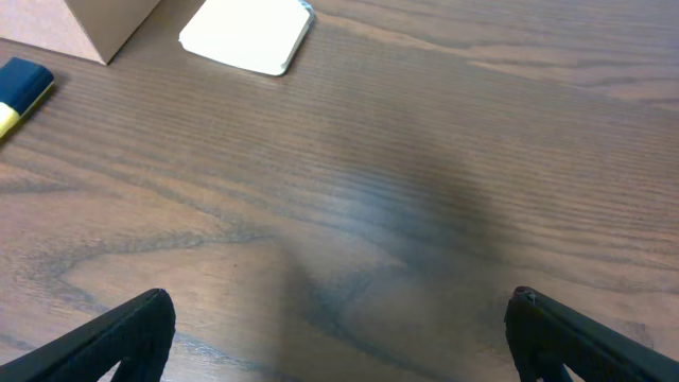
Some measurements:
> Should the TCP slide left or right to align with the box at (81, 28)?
Left.
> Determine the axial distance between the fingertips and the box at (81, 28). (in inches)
6.4 in.
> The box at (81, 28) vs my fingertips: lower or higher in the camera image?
Higher.
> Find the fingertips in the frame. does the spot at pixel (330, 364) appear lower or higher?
Lower.
